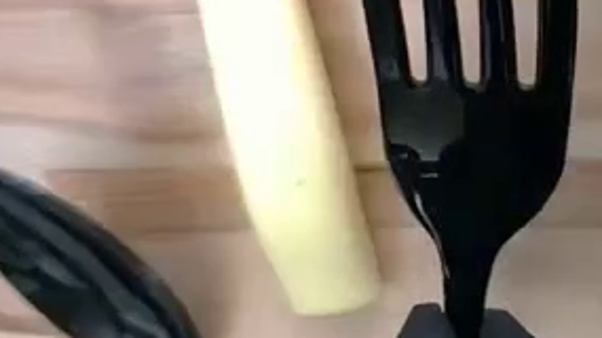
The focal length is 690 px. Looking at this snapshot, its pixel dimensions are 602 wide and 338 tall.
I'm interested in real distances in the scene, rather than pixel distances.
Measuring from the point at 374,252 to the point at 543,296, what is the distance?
0.108ft

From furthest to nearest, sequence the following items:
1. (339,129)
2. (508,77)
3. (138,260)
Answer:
1. (138,260)
2. (339,129)
3. (508,77)

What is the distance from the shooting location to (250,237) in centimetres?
14.4

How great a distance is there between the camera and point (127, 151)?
15.0 cm

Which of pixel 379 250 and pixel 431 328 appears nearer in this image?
pixel 431 328

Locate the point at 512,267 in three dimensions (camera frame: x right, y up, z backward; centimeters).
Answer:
(3.8, -1.8, -11.9)

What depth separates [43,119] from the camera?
0.516ft

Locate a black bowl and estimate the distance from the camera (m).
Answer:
(79, 271), 0.146 m

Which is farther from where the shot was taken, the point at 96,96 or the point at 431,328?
the point at 96,96

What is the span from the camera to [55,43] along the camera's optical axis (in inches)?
5.85

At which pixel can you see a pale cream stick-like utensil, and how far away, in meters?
[269, 72], 0.117 meters

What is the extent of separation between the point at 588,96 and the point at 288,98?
49 mm

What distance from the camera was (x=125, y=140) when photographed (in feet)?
0.489

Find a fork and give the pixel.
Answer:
(472, 157)

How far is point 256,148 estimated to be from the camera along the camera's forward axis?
0.122m

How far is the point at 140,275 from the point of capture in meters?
0.145

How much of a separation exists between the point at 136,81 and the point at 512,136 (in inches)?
3.19

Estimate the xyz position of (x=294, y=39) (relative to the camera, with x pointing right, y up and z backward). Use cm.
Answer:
(0.0, 2.1, -11.6)

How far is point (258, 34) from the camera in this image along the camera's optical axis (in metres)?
0.116
